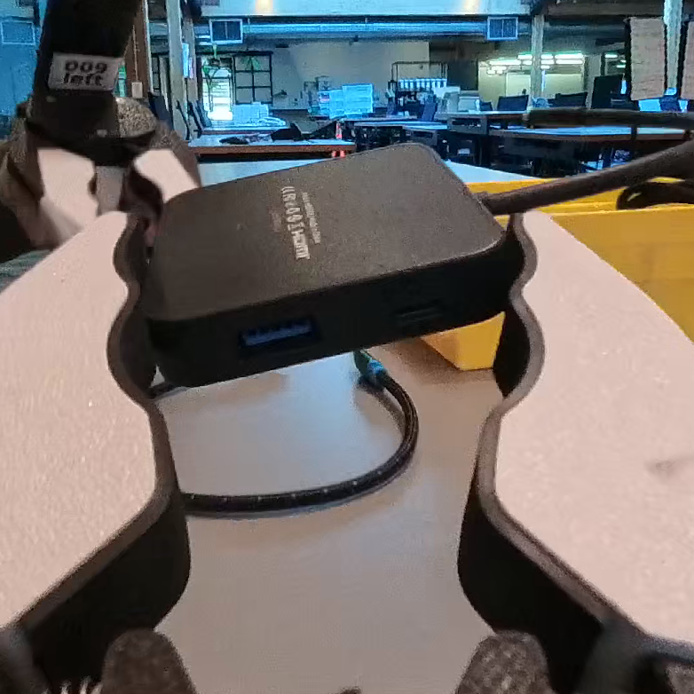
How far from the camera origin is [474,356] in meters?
0.469

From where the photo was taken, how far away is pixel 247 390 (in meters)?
0.446

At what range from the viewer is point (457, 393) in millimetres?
440

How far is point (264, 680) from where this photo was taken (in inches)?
8.98

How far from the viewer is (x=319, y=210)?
12.6cm

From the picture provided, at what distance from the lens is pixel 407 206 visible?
125 mm

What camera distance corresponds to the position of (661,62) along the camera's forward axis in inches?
111.21

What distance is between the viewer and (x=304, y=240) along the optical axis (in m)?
0.119

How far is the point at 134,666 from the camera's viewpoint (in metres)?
0.062
